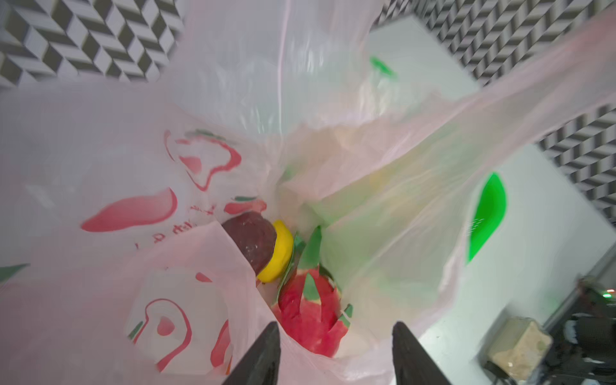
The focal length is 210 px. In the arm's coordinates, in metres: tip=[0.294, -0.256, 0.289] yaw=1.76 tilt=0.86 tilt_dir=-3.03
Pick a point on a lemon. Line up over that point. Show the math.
Lemon: at (283, 246)
Spot straight below the gripper: (316, 316)
Gap right in the image: about -0.047 m
Gap up in the image: about 0.085 m
Image right, in the arm's axes = (cos(yaw), sin(yaw)) = (cos(1.76), sin(1.76)) = (-0.188, 0.982)
Image up, in the arm's axes = (-sin(yaw), cos(yaw)) = (-0.982, -0.188)
Move = gap right * image right + gap up * image up = -0.047 * (-0.188, 0.982) + 0.085 * (-0.982, -0.188) = (-0.075, -0.062) m
Goal = tip + move = (0.294, -0.256) + (-0.075, -0.062) = (0.219, -0.318) m
Length of the move = sqrt((-0.075)^2 + (-0.062)^2) = 0.097 m
Lined up before the move (within 0.02 m)? 0.097 >= 0.02, so no
